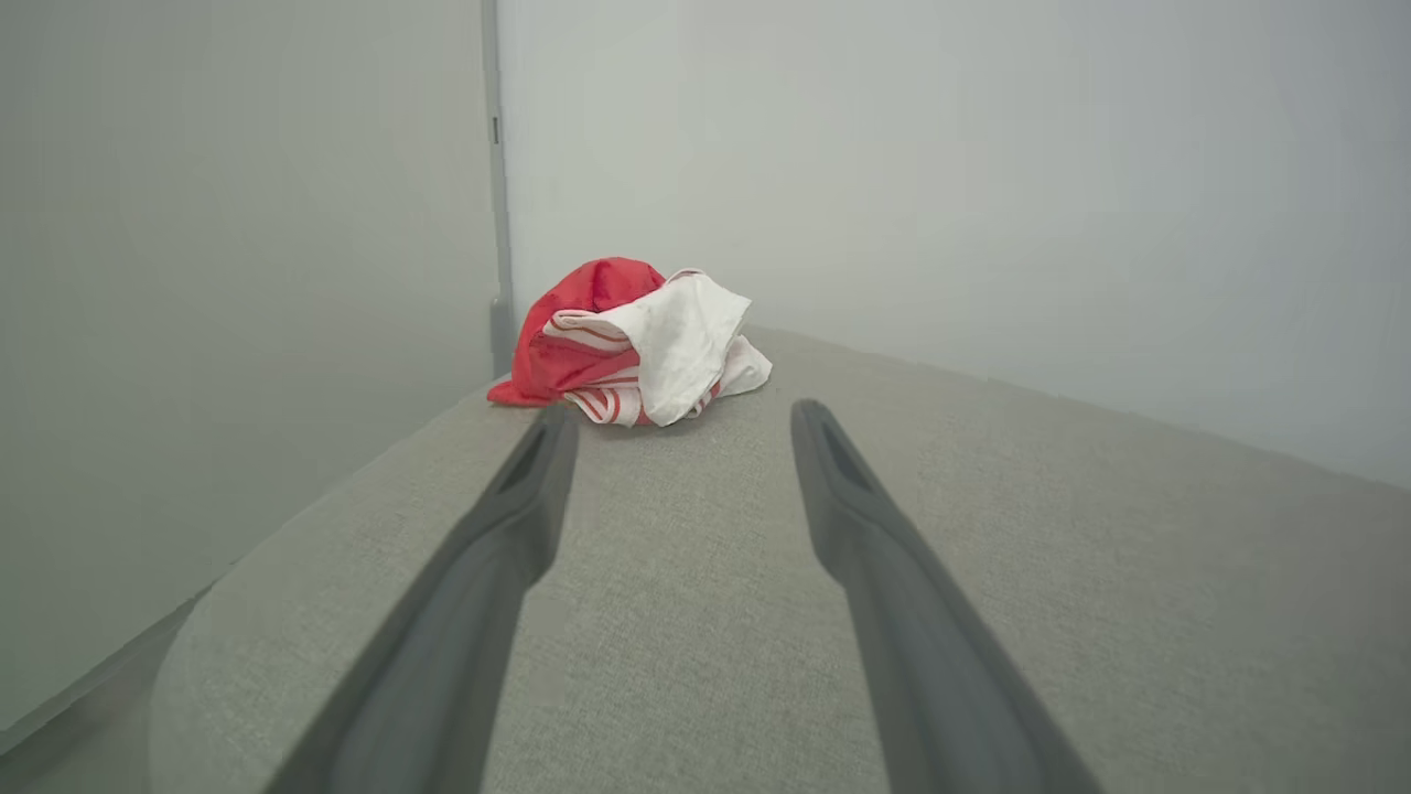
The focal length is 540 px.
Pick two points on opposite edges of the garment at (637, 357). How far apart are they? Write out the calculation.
Physical size ≈ 18.8 cm
Edges: (492, 399), (737, 330)
Size in pixels = √((737 − 492)² + (399 − 330)²) = 255 px
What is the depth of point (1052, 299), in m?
0.605
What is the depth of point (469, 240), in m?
0.807
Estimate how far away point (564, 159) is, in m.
0.785
